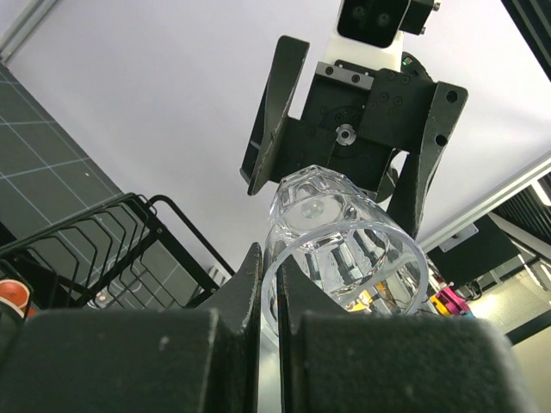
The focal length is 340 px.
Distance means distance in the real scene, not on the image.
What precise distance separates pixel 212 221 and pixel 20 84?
53.7 centimetres

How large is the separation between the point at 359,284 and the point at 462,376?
120 mm

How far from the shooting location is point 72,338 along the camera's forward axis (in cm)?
3.3

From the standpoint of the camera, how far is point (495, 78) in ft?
2.511

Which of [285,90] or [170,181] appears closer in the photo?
[285,90]

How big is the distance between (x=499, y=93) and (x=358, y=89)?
0.726 metres

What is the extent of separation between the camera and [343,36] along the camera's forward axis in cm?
24.7

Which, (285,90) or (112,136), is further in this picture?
(112,136)

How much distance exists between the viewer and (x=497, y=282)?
555.6 cm

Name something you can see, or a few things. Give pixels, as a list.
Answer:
- held clear cup (343, 232)

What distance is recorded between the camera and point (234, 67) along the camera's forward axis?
0.790 m

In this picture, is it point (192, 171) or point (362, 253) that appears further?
point (192, 171)

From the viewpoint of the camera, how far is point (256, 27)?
29.94 inches

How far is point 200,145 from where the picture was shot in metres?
0.851

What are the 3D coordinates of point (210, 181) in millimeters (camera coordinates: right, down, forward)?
(-171, -69, 878)

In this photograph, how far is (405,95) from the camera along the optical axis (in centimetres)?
23.1

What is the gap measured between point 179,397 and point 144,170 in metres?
0.917

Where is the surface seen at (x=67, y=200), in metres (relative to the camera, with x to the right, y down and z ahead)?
(-0.401, -0.014, 0.644)
